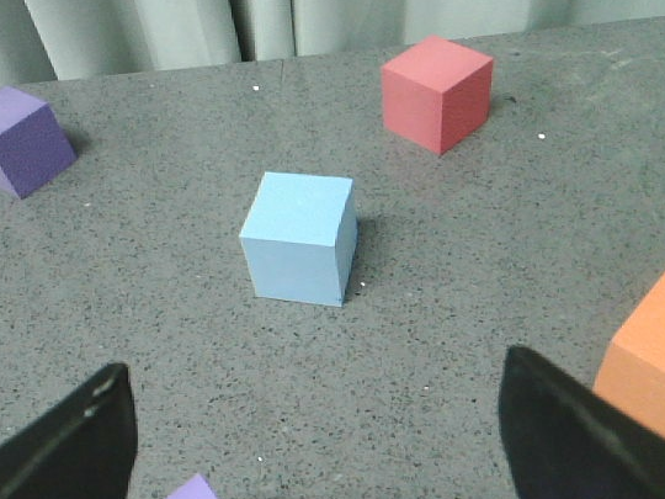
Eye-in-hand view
1. Does the gap between the lens and point (467, 430) exceed 20 cm?
yep
2. Does the gap between the lens and point (207, 240) exceed 66 cm?
nope
3. Does the gap between the lens and point (356, 96) exceed 100 cm?
nope
4. Does the gap between the lens and point (517, 185) exceed 30 cm?
yep
5. Does the gap between the lens and point (123, 256) exceed 24 cm?
yep
6. Does the gap between the lens and point (381, 46) exceed 30 cm?
yep
7. How far does point (521, 240) lie from the point of view of this shot, in cm? Leave out the unit.
42.1
